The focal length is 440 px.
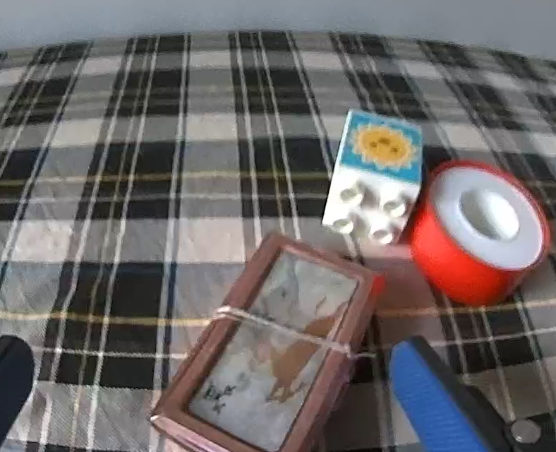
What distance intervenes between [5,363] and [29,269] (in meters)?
0.072

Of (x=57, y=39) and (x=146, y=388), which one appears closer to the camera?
(x=146, y=388)

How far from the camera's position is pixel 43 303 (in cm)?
13.4

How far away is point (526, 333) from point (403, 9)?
240mm

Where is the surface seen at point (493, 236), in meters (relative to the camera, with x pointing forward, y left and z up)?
(0.147, -0.081, -0.004)

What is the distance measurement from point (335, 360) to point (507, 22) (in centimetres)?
32.1

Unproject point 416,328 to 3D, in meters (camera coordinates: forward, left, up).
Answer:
(0.142, -0.049, -0.035)

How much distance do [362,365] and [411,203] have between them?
0.058m

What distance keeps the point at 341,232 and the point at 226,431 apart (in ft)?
0.292

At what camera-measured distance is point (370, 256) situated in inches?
6.27

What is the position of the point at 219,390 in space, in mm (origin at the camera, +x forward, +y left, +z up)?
(106, 14, -43)

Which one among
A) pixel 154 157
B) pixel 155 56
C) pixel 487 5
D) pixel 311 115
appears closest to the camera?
pixel 154 157

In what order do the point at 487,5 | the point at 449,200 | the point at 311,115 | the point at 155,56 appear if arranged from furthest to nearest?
the point at 487,5 → the point at 155,56 → the point at 311,115 → the point at 449,200

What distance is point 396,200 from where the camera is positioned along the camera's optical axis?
14.5 centimetres

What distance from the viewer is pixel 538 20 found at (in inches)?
11.42

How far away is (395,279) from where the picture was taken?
154mm

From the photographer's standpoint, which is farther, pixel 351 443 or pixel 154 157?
pixel 154 157

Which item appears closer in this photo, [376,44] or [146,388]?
[146,388]

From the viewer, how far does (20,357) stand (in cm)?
8.6

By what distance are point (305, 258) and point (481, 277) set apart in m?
0.064

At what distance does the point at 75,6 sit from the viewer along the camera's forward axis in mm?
247

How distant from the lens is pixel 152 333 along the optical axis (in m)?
0.133

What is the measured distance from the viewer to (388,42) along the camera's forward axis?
0.286 meters
